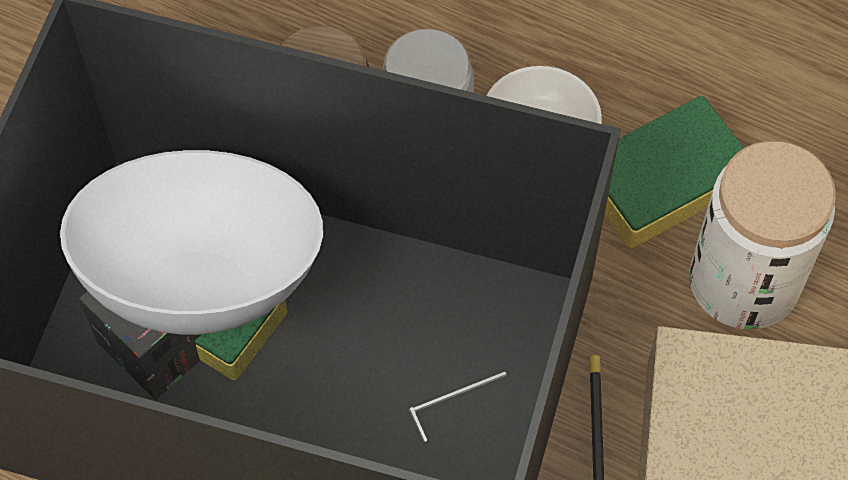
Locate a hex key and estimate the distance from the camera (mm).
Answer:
(446, 397), 1237 mm

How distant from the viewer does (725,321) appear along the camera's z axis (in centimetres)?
125.9

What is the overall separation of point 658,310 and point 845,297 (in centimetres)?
13.9

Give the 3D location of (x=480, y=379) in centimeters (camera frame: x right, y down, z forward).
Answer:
(4.1, 10.1, 124.7)

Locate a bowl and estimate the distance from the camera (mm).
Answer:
(192, 240), 1207 mm

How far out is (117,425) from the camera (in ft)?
3.451

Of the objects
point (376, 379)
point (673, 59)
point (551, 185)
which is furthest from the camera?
point (673, 59)

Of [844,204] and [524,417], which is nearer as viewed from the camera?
[524,417]

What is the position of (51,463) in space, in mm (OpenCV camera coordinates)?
(-252, 151, 1169)

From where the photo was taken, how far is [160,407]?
1006 mm

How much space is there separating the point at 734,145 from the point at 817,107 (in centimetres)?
9.9

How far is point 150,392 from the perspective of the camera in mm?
1232

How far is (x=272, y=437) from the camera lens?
0.997 m

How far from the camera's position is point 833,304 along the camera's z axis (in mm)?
1277

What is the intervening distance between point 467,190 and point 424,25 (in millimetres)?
229

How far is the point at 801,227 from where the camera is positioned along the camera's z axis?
114.3 centimetres

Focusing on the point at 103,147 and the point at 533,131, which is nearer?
the point at 533,131

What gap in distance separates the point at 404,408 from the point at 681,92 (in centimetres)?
34.4

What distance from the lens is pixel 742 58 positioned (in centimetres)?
137.4
